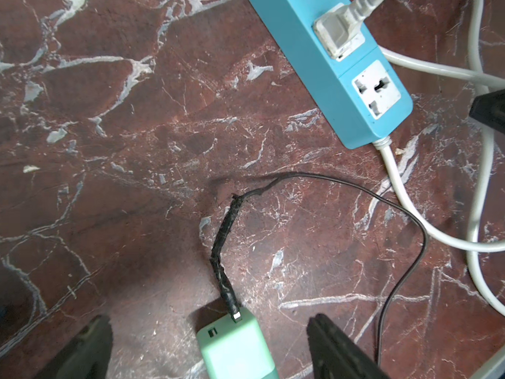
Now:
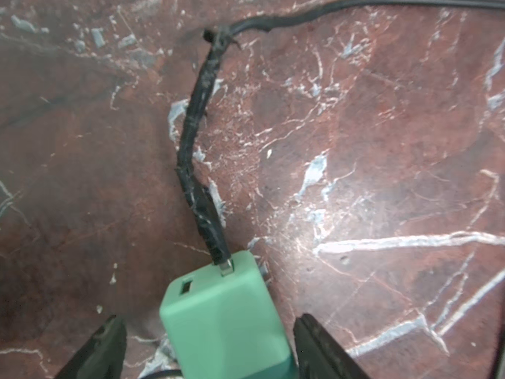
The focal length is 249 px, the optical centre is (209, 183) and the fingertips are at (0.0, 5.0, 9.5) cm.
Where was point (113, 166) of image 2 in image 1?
[163, 254]
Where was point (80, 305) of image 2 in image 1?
[128, 354]
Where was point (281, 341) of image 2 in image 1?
[270, 360]
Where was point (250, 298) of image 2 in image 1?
[252, 336]
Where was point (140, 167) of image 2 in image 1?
[180, 255]
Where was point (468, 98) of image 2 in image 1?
[346, 223]
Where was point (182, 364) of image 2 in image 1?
out of view
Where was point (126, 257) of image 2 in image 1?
[165, 315]
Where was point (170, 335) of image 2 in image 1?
[205, 363]
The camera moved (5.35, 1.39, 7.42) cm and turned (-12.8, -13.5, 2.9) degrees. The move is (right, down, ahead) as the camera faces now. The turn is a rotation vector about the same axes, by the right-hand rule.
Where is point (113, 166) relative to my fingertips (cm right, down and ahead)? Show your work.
Match in image 1: (163, 254)
Lens distortion: small
Corrected for the turn = (163, 254) rotated by (12.8, 13.5, -2.9) degrees = (225, 196)
Shift in x = 225 − 113 = 112 px
Pixels from centre = 225 − 209 = 16 px
Depth = (focal length × move right − pixels from centre × move ahead) / shift = (249 × 5.35 − 16 × 7.42) / 112 = (1332.15 − 118.72) / 112 = 1213.43 / 112 = 10.8 cm
Right of the camera = (x − centre x) × depth / focal length = (113 − 209) × 10.8 / 249 = -4.2 cm
Down from the camera = (y − centre y) × depth / focal length = (166 − 183) × 10.8 / 249 = -0.7 cm
From the fingertips = (right, down, depth) − fingertips = (-4.2, -0.7, 10.8) − (0.0, 5.0, 9.5) = (-4.2, -5.7, 1.3) cm
Between the fingers? no
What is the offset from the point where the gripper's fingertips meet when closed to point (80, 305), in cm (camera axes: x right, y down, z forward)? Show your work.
Match in image 1: (128, 354)
Lens distortion: small
Corrected for the turn = (128, 354) rotated by (12.8, 13.5, -2.9) degrees = (201, 279)
Shift in x = 201 − 80 = 121 px
Pixels from centre = 201 − 209 = -8 px
Depth = (focal length × move right − pixels from centre × move ahead) / shift = (249 × 5.35 − (-8) × 7.42) / 121 = (1332.15 − (-59.36)) / 121 = 1391.51 / 121 = 11.5 cm
Right of the camera ≈ -6.0 cm
Down from the camera ≈ 5.3 cm
From the fingertips = (right, down, depth) − fingertips = (-6.0, 5.3, 11.5) − (0.0, 5.0, 9.5) = (-6.0, 0.3, 2.0) cm
Between the fingers? no
